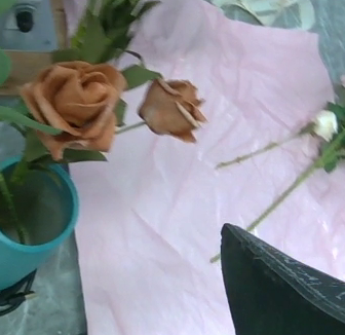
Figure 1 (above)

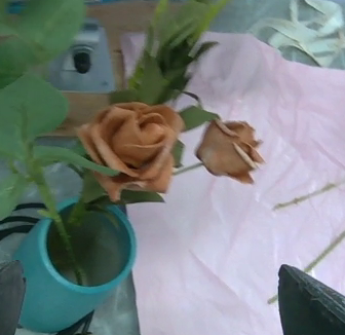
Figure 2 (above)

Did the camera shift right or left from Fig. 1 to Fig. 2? left
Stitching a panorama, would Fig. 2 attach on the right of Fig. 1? no
